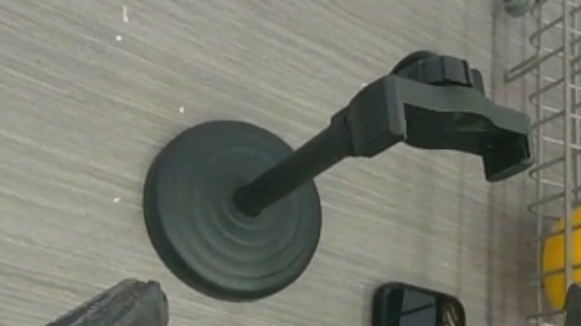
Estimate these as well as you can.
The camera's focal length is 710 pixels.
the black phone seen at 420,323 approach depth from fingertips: 169mm
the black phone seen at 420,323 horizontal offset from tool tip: 33mm to the right
